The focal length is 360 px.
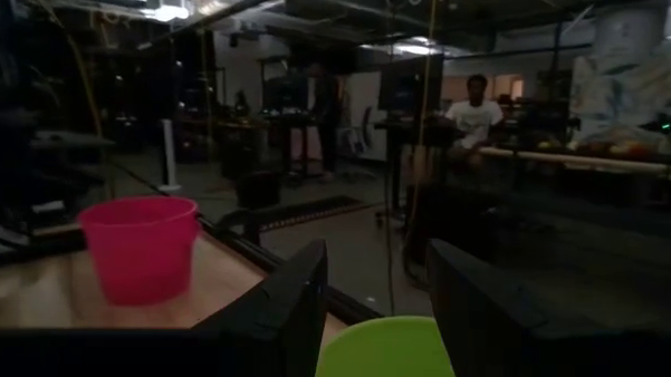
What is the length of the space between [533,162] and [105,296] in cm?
260.3

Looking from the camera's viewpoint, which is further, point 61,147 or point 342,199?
point 342,199

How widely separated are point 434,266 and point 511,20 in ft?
17.506

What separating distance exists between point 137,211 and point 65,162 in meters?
0.132

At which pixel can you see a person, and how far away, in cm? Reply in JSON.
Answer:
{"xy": [475, 107], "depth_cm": 294.4}

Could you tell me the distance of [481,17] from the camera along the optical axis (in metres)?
4.662

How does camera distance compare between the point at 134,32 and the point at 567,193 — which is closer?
the point at 567,193

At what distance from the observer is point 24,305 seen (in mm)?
473

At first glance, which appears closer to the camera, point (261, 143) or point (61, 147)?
point (61, 147)

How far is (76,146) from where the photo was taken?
1068 millimetres

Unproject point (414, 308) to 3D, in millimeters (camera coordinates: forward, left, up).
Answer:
(2048, -453, -686)

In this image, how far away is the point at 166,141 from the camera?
4.795m

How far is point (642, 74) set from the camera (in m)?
2.469

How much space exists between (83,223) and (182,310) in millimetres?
159

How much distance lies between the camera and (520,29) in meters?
4.385

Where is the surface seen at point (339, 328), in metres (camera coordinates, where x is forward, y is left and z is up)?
(0.429, -0.005, -0.167)

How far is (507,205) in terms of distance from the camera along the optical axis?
8.046 feet

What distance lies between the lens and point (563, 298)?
2.066 meters
